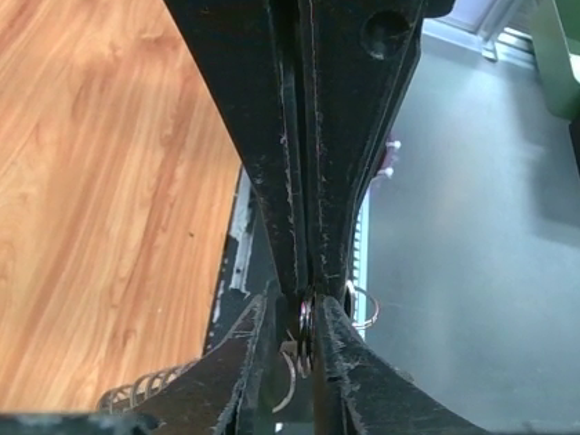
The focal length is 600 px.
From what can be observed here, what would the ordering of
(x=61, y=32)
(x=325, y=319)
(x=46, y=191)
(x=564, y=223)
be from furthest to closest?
(x=564, y=223), (x=61, y=32), (x=46, y=191), (x=325, y=319)

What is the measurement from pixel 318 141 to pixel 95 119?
491mm

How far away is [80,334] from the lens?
0.442 metres

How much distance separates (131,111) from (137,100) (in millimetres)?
17

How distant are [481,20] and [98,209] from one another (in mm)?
600

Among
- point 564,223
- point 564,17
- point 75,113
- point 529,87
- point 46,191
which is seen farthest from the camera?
point 564,17

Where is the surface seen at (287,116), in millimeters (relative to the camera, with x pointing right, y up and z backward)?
(0, 20, -118)

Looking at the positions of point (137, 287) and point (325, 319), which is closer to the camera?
point (325, 319)

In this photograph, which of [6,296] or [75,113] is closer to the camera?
[6,296]

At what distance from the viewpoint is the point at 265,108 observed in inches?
4.55

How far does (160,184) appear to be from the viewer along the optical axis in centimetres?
54.4

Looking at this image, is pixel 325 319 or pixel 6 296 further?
pixel 6 296

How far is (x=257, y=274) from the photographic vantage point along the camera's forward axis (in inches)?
20.34

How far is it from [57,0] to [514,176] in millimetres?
545

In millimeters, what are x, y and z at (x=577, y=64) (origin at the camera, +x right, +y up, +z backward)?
(419, 223, -865)

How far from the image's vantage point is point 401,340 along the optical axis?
0.515m

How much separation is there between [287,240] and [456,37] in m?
0.773

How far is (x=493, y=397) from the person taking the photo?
51.0 cm

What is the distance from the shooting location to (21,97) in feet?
1.822

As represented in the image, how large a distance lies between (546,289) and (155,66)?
18.27 inches

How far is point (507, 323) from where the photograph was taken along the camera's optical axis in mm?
562

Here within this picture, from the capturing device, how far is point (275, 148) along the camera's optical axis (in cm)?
12.2

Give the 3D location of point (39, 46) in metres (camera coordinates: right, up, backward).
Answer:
(-0.249, 0.170, -0.600)
